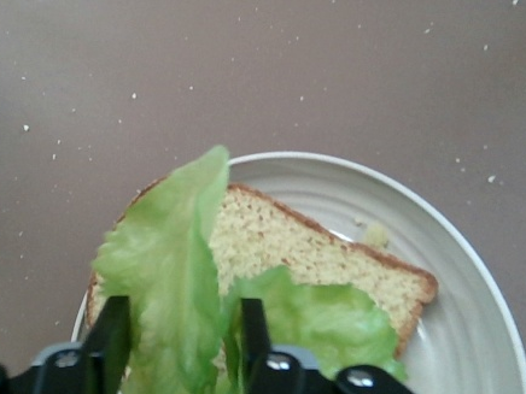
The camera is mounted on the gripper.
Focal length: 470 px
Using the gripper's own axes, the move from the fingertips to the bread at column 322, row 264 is 58 millimetres to the right, 7 millimetres up and 43 millimetres forward.
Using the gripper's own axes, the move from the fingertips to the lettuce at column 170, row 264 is 4 millimetres to the left, 27 millimetres up and 12 millimetres back.
